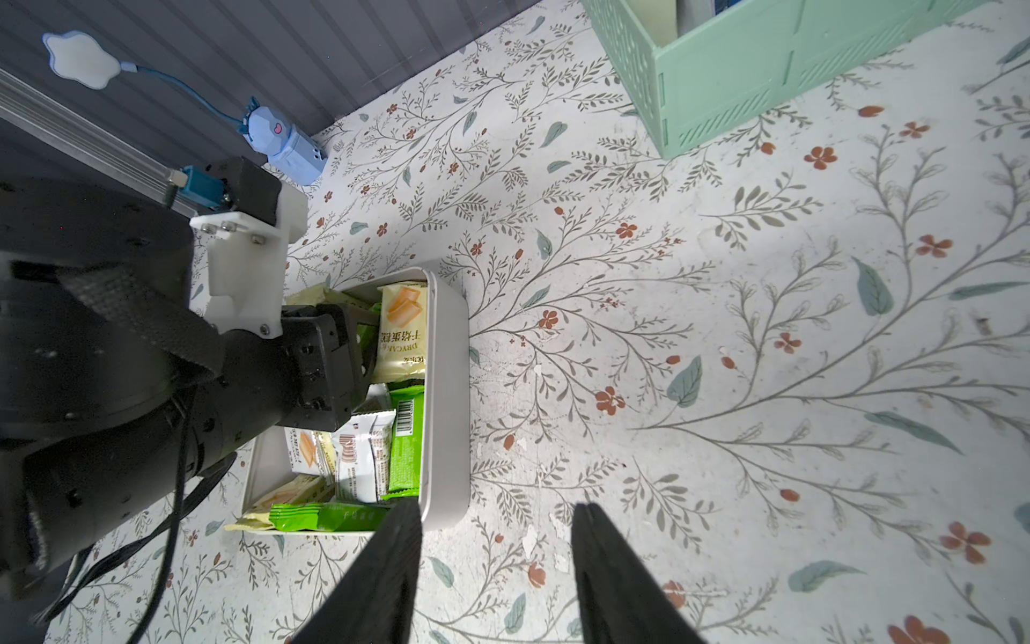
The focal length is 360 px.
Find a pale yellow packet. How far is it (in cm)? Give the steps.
Position in the image: (405, 298)
Edges: (398, 381), (405, 282)
Apparent size = sqrt((405 - 398)**2 + (381 - 282)**2) = 99 px
Real size ~ 7.5 cm
Distance = focal length * real size / apparent size = 360 * 7.5 / 99 = 27.3 cm
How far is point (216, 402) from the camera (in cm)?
18.3
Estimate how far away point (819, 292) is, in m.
0.221
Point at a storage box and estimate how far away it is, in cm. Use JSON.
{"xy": [445, 490], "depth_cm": 24.9}
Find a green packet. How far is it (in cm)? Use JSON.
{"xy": [327, 517], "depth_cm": 24.4}
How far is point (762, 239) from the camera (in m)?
0.246
